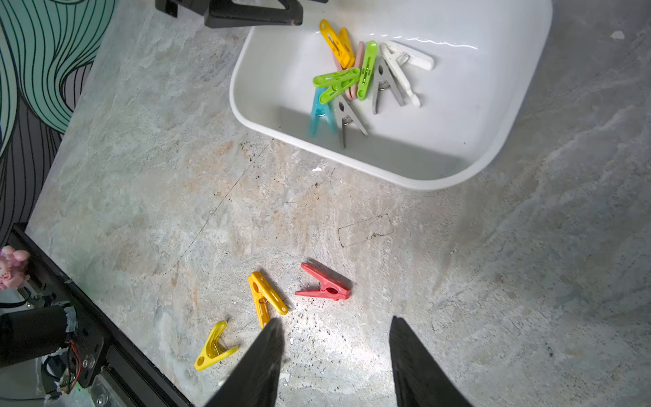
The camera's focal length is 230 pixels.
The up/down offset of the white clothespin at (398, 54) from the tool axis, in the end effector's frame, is 10.9 centimetres up.
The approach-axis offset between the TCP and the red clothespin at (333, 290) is 10.0 centimetres.
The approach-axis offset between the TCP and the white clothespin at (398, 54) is 21.4 centimetres.
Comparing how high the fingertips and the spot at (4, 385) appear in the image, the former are higher.
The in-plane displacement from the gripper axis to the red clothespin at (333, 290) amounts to 0.1 centimetres right and 8.4 centimetres down.
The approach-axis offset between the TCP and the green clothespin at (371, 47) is 21.3 centimetres.
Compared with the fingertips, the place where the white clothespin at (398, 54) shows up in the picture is higher.
